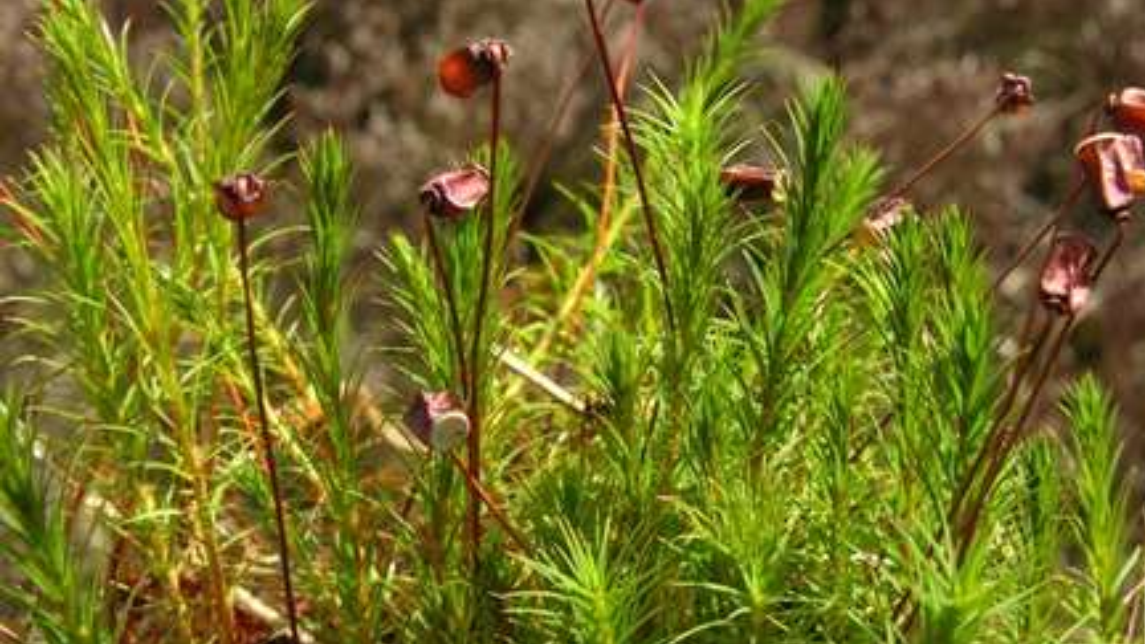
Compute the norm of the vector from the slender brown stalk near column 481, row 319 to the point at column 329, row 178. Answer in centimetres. 1.3
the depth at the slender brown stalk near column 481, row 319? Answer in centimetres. 16.2
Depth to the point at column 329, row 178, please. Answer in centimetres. 16.7
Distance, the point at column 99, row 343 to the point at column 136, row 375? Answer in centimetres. 0.6
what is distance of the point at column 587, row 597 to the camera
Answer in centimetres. 15.8
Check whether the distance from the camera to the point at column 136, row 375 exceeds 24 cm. No
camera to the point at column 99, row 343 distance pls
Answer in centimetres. 17.1
